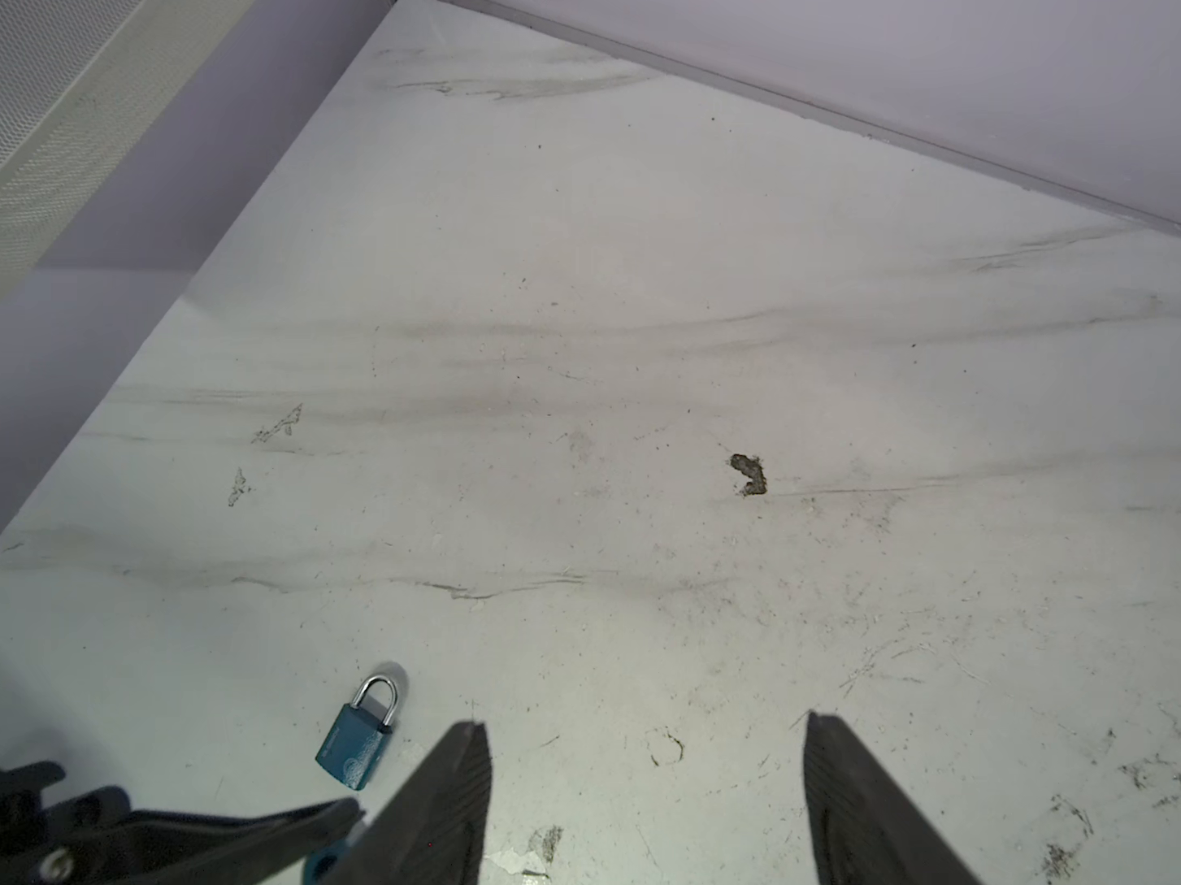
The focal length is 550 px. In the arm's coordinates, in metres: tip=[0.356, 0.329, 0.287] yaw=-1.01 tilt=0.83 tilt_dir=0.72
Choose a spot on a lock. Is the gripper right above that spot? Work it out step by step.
Lock: at (359, 736)
Going straight down, the gripper lands at: (704, 672)
Gap right in the picture ≈ -0.220 m
Gap up in the picture ≈ -0.037 m
Picture right, in the arm's axes = (cos(yaw), sin(yaw)) = (cos(-1.01), sin(-1.01)) = (0.532, -0.847)
Picture up, in the arm's axes = (-sin(yaw), cos(yaw)) = (0.847, 0.532)
Move = gap right × picture right + gap up × picture up = -0.220 × (0.532, -0.847) + (-0.037) × (0.847, 0.532) = (-0.148, 0.167) m
Goal = tip + move = (0.356, 0.329) + (-0.148, 0.167) = (0.208, 0.496) m
Length of the move = √((-0.148)² + 0.167²) = 0.223 m
Lined up (within 0.02 m)? 0.223 ≥ 0.02, so no
